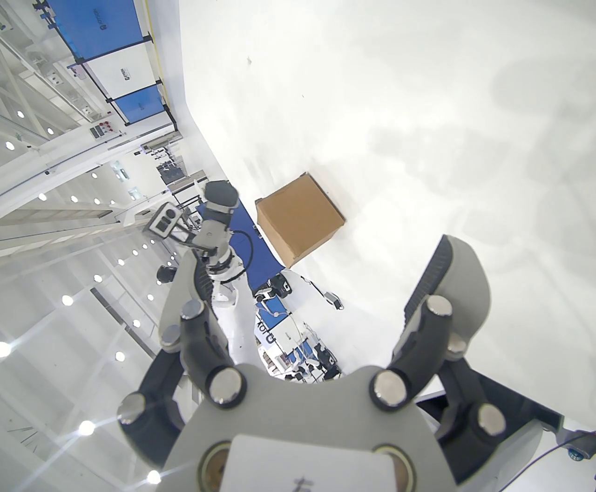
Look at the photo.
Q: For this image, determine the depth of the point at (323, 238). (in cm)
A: roughly 27.7 centimeters
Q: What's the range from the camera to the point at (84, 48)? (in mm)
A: roughly 2727 millimeters
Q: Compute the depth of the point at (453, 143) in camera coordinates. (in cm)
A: roughly 14.0 centimeters
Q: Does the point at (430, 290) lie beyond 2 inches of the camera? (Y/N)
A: Y
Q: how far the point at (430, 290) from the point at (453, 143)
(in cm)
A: roughly 10.7 centimeters
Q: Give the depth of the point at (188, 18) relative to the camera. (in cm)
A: roughly 33.6 centimeters
